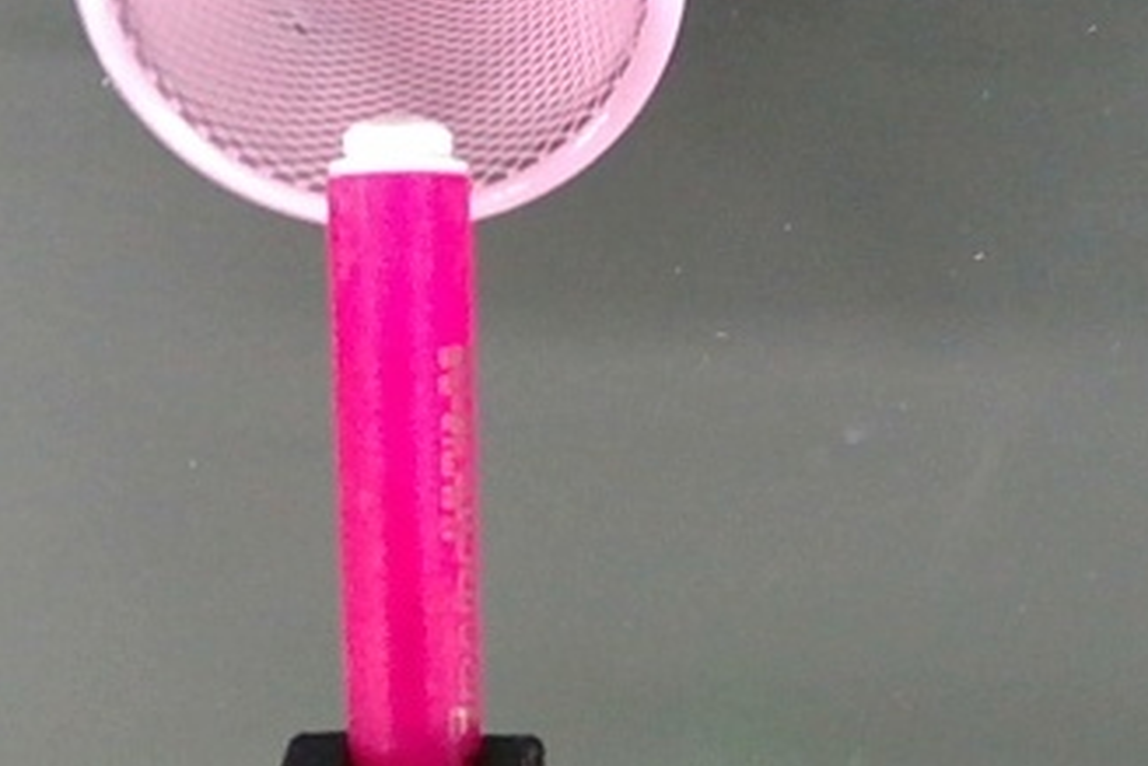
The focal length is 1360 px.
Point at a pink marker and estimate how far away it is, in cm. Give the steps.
Pixel: (404, 337)
Edge pixels: (346, 653), (476, 650)
Size in pixels = √((476 - 346)² + (653 - 650)²) = 130 px
True size ≈ 1.4 cm
Distance from the camera = focal length · true size / size in pixels = 1360 · 1.4 / 130 = 14.6 cm
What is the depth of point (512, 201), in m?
0.23
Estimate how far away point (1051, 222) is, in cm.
34.9
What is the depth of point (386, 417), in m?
0.14
